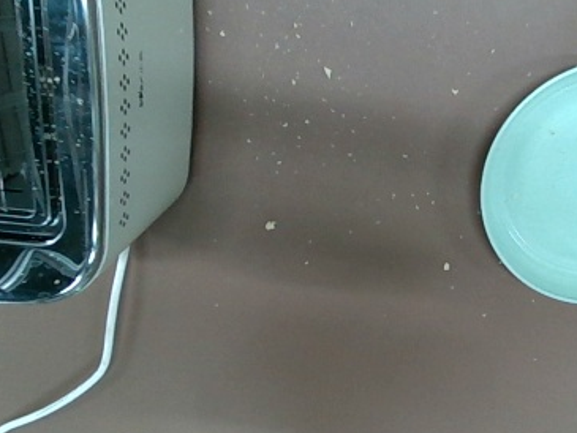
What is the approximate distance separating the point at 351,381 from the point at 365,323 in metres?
0.062

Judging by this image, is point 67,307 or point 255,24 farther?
point 67,307

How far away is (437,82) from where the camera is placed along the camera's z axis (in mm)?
458

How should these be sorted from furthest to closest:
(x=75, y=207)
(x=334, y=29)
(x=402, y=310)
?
(x=402, y=310)
(x=334, y=29)
(x=75, y=207)

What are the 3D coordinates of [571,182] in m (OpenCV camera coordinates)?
(0.225, -0.027, 0.462)

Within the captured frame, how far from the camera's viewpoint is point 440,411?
0.555 meters

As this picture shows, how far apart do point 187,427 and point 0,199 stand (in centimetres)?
33.1

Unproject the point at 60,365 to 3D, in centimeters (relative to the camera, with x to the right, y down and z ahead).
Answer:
(-20.5, 13.6, 58.9)

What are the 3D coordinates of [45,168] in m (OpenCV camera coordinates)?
(-0.121, -0.024, 0.327)

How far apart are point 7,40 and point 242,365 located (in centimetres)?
33.3

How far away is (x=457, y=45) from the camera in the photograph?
1.464 ft

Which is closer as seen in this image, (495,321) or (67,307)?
(495,321)

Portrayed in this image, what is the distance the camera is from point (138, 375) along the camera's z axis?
58.3 centimetres

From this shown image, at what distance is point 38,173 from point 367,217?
0.847 ft

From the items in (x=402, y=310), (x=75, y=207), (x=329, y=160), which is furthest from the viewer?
(x=402, y=310)

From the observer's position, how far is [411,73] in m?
0.458

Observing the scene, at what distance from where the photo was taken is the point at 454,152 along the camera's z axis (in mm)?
473

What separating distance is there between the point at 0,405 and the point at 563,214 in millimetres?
541

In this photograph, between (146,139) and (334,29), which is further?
(334,29)

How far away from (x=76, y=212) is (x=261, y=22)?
0.210m

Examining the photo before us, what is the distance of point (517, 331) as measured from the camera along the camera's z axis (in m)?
0.517

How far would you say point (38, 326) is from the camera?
57.9cm

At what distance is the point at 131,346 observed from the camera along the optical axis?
0.574 m
